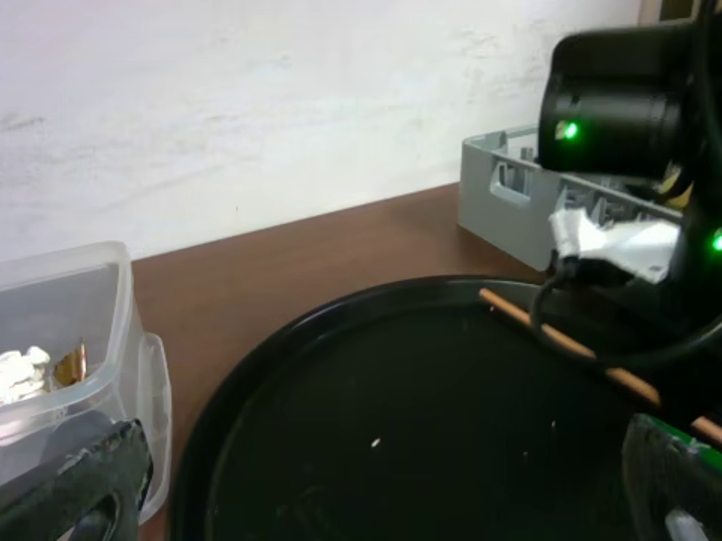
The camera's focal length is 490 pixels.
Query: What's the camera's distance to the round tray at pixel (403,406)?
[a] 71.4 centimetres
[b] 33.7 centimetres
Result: b
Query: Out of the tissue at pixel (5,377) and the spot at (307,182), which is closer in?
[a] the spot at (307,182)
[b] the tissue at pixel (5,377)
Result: b
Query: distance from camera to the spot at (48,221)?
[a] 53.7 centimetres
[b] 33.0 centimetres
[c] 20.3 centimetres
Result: a
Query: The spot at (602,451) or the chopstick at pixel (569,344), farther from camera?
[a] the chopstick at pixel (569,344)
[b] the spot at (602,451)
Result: a
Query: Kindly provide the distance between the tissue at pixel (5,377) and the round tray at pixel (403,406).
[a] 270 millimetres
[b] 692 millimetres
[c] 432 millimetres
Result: a
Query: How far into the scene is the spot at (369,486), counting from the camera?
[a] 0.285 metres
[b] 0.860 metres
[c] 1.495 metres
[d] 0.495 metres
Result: a
